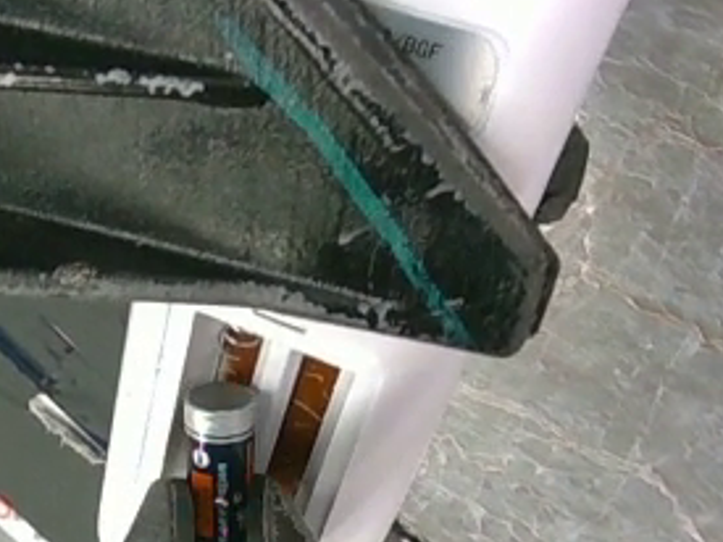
The distance between the lens and pixel [529, 532] is 32.9cm.
Of pixel [335, 440] and pixel [256, 93], the camera is farther from pixel [335, 440].
Measured from the camera, pixel [595, 43] is 10.5cm away.
Pixel [616, 356] has a depth from the camera of 30.0cm.
From pixel [335, 440] to pixel [453, 140] it is 5.0cm.
Seen from the camera, pixel [490, 156] lies at a depth of 10.7cm.
